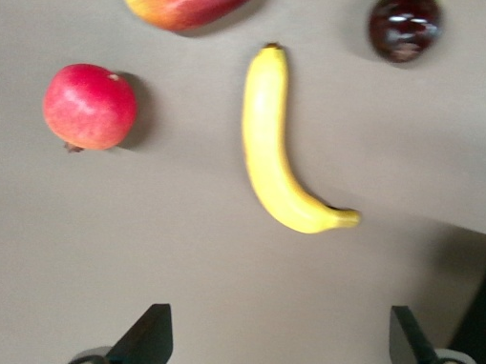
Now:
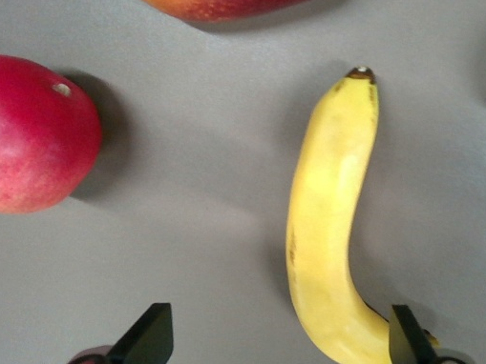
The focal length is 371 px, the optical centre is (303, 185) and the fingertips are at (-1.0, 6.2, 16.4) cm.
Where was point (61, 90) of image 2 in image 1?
[113, 77]
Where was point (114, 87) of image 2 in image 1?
[141, 78]
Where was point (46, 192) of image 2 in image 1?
[111, 132]
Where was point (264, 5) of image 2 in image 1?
[211, 16]
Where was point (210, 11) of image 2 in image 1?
[184, 24]
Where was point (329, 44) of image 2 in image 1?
[257, 32]
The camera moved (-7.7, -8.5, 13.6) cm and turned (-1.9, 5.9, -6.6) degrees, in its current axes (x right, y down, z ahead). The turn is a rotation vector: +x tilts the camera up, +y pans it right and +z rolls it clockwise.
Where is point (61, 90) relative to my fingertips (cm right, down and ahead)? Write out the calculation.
Same point in image 1: (113, 77)
Lens distortion: small
With the camera's turn undone = (113, 77) rotated by (1.9, -5.9, 6.6) degrees = (75, 32)
Disparity in y = 32 − 90 = -58 px
Pixels from centre = 32 − 185 = -153 px
Depth = (focal length × move down − pixels from centre × move ahead) / disparity = (371 × (-8.5) − (-153) × 13.6) / (-58) = (-3153.5 − (-2080.8)) / (-58) = -1072.7 / (-58) = 18.5 cm
Right of the camera ≈ -12.3 cm
Down from the camera ≈ -4.8 cm
From the fingertips = (right, down, depth) − fingertips = (-12.3, -4.8, 18.5) − (-1.0, 6.2, 16.4) = (-11.3, -11.0, 2.1) cm
Between the fingers? no
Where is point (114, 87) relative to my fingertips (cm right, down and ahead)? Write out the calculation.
Same point in image 1: (141, 78)
Lens distortion: small
With the camera's turn undone = (141, 78) rotated by (1.9, -5.9, 6.6) degrees = (106, 37)
Disparity in y = 37 − 87 = -50 px
Pixels from centre = 37 − 185 = -148 px
Depth = (focal length × move down − pixels from centre × move ahead) / disparity = (371 × (-8.5) − (-148) × 13.6) / (-50) = (-3153.5 − (-2012.8)) / (-50) = -1140.7 / (-50) = 22.8 cm
Right of the camera ≈ -11.8 cm
Down from the camera ≈ -6.1 cm
From the fingertips = (right, down, depth) − fingertips = (-11.8, -6.1, 22.8) − (-1.0, 6.2, 16.4) = (-10.8, -12.3, 6.4) cm
Between the fingers? no
